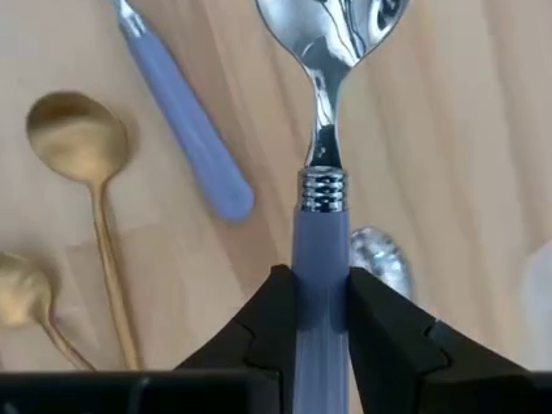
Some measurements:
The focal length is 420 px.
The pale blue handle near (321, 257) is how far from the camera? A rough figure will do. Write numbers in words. Ten centimetres.
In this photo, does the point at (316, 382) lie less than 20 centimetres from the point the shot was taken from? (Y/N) Y.
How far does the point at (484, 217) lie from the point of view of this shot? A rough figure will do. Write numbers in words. Nineteen centimetres.
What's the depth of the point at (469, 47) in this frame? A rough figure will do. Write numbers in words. Eighteen centimetres.
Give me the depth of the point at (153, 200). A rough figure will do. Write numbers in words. Nineteen centimetres.
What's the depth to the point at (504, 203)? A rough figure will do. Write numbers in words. Nineteen centimetres.
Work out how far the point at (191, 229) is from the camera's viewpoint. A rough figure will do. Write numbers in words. Nineteen centimetres.
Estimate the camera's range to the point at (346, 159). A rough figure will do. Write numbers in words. Nineteen centimetres.
